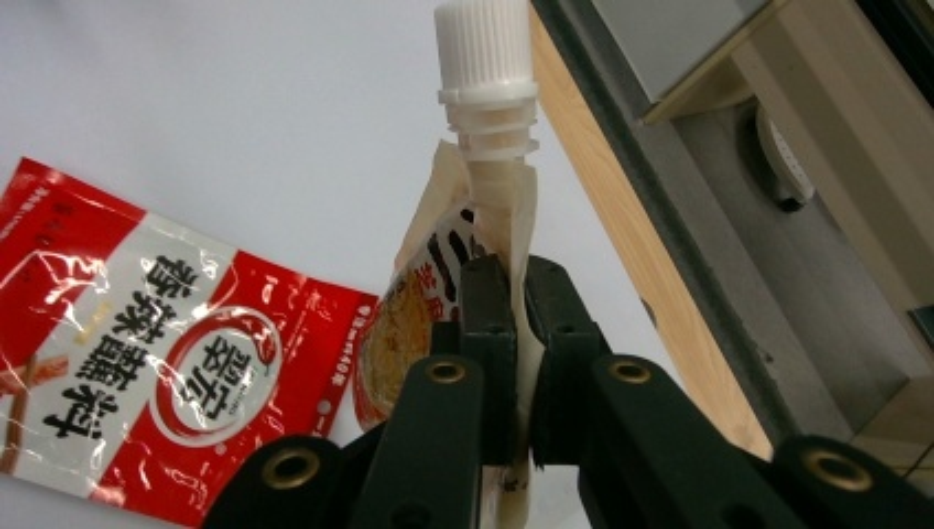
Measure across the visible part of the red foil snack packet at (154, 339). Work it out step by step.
True size ~ 15.4 cm
Endpoints: (92, 497), (196, 234)
Size in the image = sqrt((196 - 92)**2 + (497 - 234)**2) = 283 px
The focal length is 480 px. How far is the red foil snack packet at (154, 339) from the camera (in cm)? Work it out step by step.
Depth = focal length * true size / size in the image = 480 * 15.4 / 283 = 26.1 cm
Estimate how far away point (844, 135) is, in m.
1.12
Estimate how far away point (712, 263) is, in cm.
142.5
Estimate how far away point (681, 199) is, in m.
1.48
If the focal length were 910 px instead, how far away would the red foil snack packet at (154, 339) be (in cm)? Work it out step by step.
Depth = focal length * true size / size in the image = 910 * 15.4 / 283 = 49.5 cm
